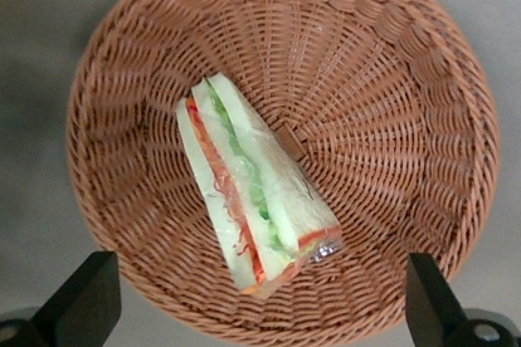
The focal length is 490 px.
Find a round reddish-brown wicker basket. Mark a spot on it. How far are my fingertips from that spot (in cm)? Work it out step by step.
Where the fingertips would meet: at (266, 259), depth ≈ 16.3 cm
Round reddish-brown wicker basket: at (400, 47), depth ≈ 34.0 cm
Ahead = object depth - fingertip depth = 34.0 - 16.3 = 17.7 cm
Right of the fingertips ≈ 8.0 cm
Down from the fingertips ≈ -9.1 cm
Distance = sqrt(ahead^2 + right^2 + down^2) = sqrt(17.7^2 + 8.0^2 + (-9.1)^2) = 21.4 cm
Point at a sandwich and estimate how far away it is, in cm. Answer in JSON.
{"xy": [256, 179], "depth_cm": 29.5}
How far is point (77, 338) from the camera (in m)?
0.121
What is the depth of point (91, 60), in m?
0.324
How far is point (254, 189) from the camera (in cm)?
29.2
